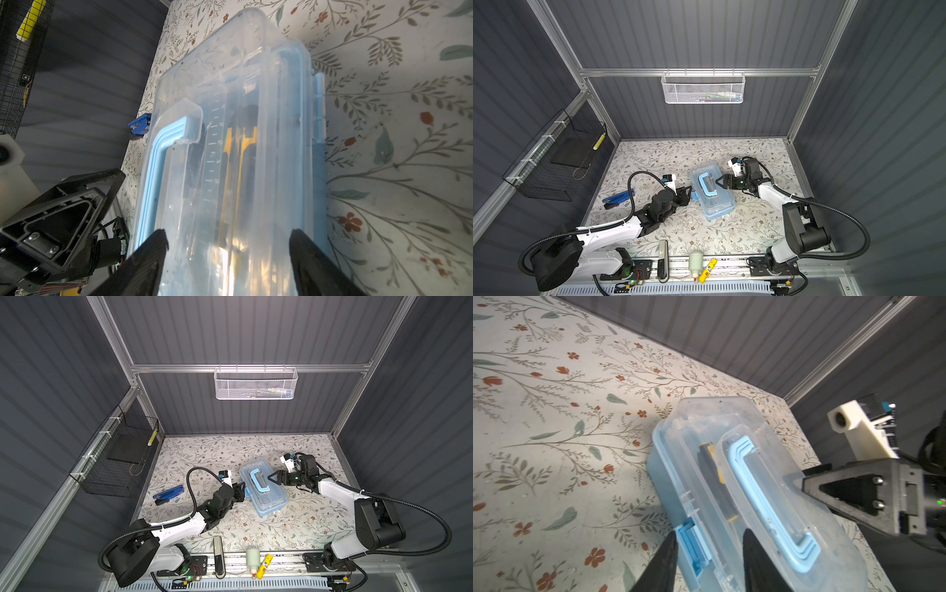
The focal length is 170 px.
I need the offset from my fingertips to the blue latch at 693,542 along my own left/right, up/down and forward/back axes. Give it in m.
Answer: Left 0.01 m, then down 0.06 m, then forward 0.04 m
